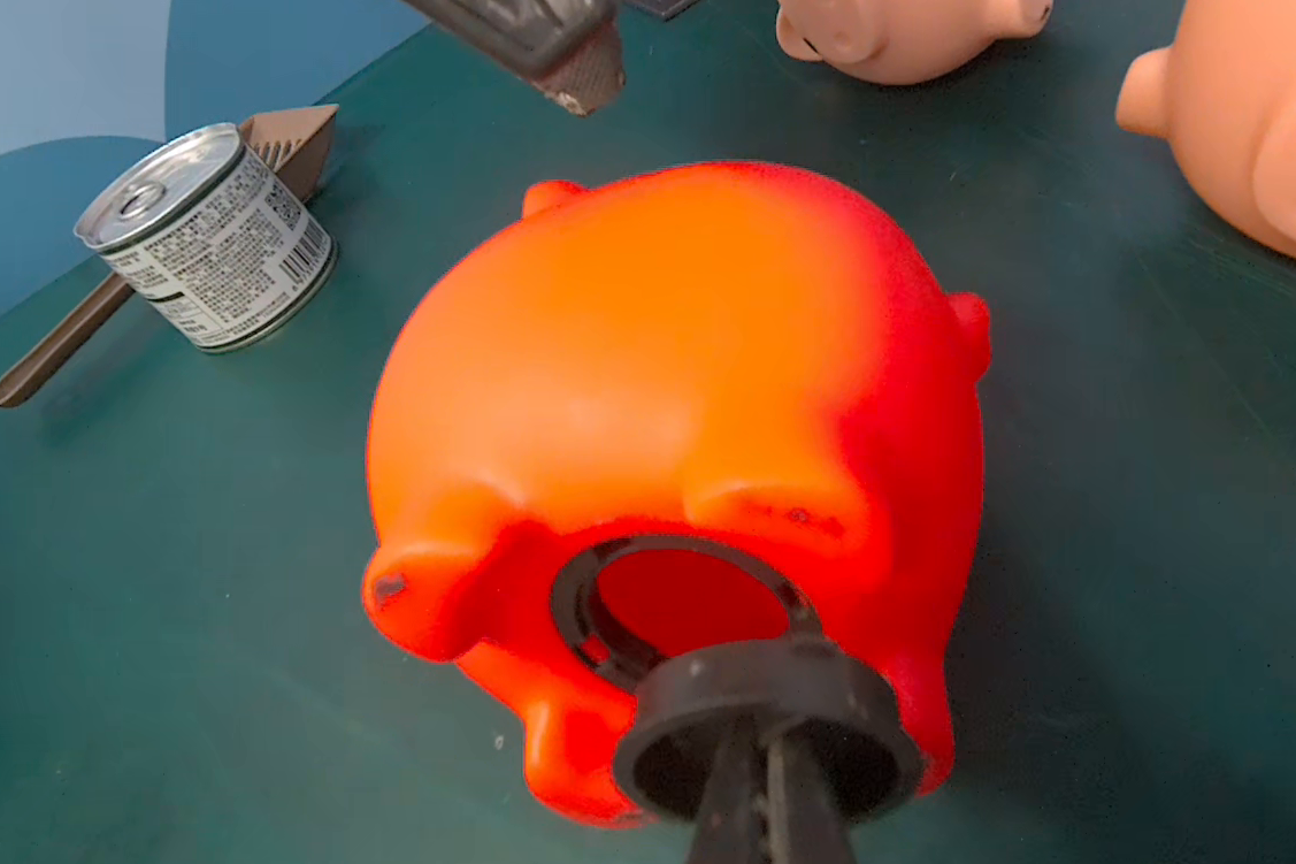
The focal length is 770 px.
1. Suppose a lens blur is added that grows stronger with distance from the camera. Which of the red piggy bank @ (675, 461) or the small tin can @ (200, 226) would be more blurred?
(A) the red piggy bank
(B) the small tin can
(B) the small tin can
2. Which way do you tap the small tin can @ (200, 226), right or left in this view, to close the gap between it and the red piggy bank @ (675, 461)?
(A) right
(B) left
(A) right
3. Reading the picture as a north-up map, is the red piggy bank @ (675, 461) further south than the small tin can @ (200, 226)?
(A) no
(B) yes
(B) yes
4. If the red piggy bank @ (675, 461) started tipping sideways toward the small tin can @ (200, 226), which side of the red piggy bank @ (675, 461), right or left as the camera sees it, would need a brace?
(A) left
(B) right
(A) left
